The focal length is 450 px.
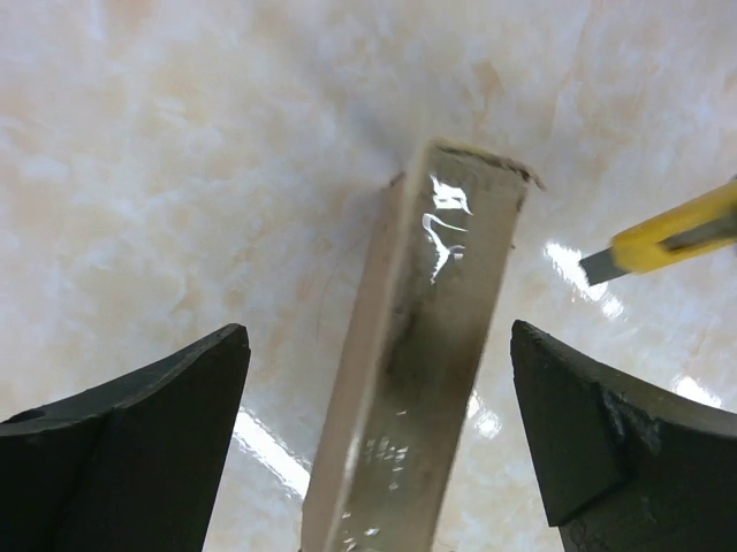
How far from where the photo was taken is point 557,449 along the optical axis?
10.9cm

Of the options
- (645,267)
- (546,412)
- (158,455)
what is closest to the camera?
(158,455)

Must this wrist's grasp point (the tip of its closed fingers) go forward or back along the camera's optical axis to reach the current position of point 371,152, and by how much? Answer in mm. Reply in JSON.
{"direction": "forward", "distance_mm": 111}

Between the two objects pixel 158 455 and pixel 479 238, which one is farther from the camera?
pixel 479 238

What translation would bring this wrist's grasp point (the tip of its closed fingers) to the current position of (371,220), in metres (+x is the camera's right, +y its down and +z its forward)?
(-0.003, -0.052, 0.114)

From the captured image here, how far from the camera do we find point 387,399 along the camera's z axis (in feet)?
0.451

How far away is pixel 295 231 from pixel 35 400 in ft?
0.606

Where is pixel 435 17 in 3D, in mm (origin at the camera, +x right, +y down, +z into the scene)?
(35, -149, 256)

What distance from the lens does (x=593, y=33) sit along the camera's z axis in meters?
0.260

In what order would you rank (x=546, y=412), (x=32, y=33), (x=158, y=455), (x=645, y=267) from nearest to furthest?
(x=158, y=455) → (x=546, y=412) → (x=645, y=267) → (x=32, y=33)

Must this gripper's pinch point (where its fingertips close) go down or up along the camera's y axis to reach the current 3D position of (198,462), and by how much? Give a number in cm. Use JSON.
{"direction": "down", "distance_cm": 2.6}

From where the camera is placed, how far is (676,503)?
0.065m

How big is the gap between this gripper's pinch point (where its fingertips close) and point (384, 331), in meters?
0.014

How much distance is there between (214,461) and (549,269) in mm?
218

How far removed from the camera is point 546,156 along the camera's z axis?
0.264 m

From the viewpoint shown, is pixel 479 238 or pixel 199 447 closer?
pixel 199 447

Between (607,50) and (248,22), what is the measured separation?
209 mm

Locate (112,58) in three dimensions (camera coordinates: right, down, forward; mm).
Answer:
(-148, -124, 251)

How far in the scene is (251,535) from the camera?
0.275 meters

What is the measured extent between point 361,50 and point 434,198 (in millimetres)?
165

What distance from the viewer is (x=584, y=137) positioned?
0.264 metres

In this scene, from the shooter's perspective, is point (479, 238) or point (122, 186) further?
point (122, 186)

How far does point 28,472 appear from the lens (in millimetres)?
58

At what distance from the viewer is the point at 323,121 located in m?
0.258

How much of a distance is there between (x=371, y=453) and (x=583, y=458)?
0.065 metres

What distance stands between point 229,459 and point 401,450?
6.80 inches

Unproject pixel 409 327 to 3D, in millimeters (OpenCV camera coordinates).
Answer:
(11, 15, 136)
